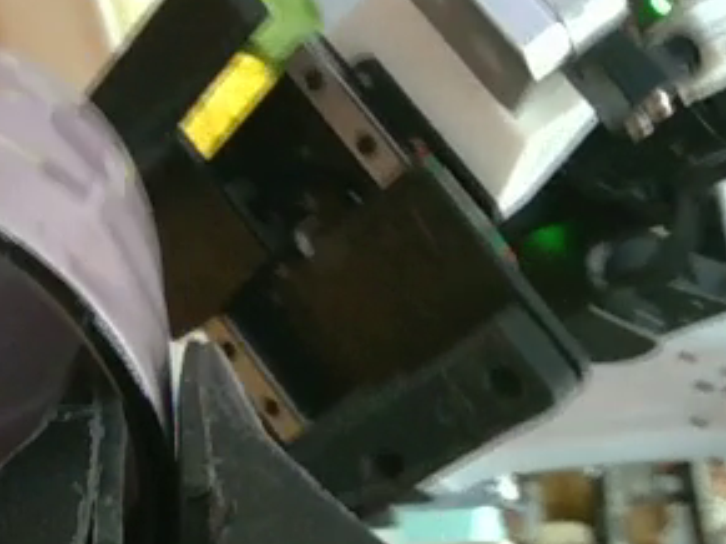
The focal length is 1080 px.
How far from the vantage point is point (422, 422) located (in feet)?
0.79

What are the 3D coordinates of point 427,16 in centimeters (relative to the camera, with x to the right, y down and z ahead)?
(1.3, -5.5, 23.8)

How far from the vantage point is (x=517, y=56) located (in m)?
0.21

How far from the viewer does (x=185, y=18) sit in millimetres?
242

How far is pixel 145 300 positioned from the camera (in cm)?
12.9

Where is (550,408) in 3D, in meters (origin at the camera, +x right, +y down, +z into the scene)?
(0.037, 0.028, 0.235)

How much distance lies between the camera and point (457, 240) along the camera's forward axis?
24.3 cm

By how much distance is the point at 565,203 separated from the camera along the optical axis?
0.32 meters

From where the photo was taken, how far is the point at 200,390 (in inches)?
4.70

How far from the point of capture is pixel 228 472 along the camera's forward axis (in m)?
0.10

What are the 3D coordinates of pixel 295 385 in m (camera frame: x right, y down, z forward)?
(-0.018, 0.029, 0.278)

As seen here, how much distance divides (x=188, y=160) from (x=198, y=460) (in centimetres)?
17.4

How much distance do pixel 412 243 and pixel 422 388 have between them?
33 mm

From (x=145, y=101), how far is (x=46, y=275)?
0.493ft

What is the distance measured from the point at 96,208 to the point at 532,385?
129mm

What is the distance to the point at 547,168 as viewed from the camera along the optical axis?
253mm
